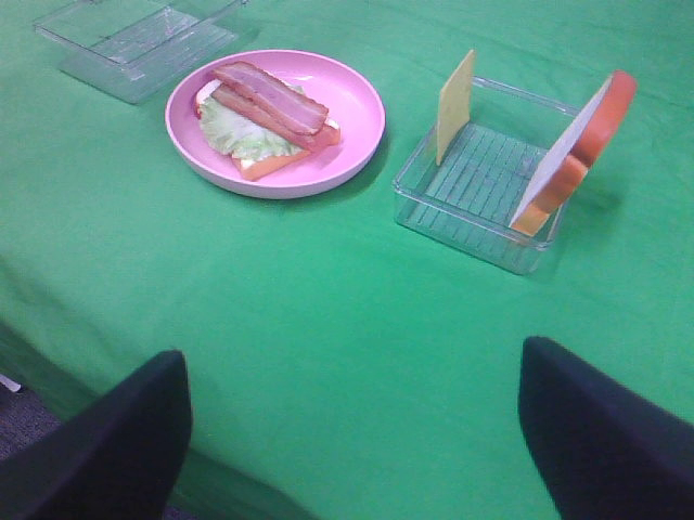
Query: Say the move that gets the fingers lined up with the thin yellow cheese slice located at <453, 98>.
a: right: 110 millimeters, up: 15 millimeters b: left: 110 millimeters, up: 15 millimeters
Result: a
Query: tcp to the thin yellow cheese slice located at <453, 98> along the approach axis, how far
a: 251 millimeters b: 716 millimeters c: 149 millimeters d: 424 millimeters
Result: d
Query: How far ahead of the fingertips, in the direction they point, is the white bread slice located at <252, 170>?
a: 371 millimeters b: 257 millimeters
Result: a
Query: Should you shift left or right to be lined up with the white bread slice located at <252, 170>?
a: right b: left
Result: b
